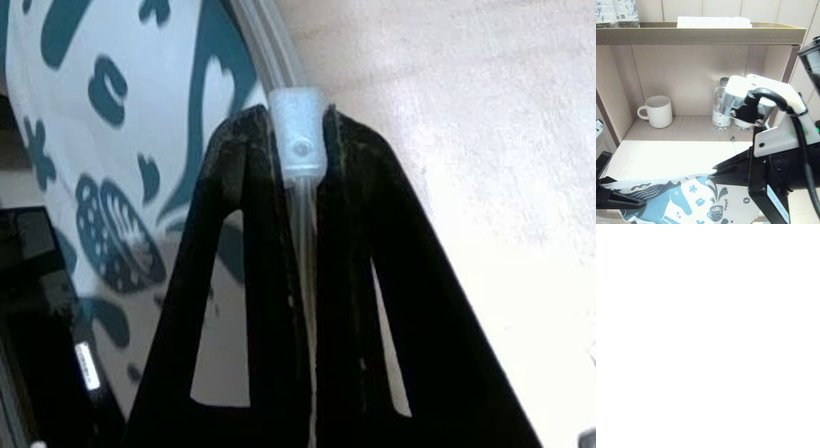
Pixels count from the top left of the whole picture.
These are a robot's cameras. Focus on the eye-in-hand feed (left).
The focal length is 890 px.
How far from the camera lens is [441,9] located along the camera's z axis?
0.31m

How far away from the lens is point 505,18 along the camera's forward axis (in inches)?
12.16

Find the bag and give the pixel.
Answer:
[108,45]

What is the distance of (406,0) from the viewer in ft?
1.01

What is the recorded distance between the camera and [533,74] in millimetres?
307

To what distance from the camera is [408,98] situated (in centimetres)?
30.4

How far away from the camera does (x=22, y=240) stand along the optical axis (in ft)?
2.73

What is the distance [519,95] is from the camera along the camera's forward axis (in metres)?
0.31

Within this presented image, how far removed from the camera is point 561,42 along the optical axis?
1.013 ft
